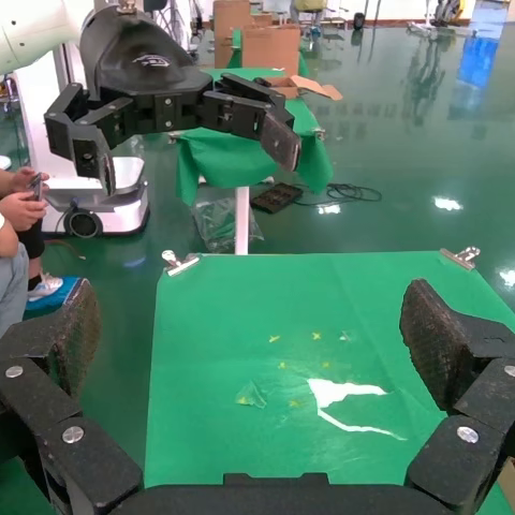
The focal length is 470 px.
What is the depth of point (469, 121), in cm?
347.0
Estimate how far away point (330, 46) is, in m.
5.317
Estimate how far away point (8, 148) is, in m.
3.158
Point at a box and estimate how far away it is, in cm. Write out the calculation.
Pixel: (269, 42)
Edges: (243, 48), (299, 50)
Apparent size = √((299 - 243)² + (50 - 48)²) = 56 px
Physical size ≈ 29.5 cm
Depth = focal length × physical size / apparent size = 470 × 29.5 / 56 = 247.6 cm
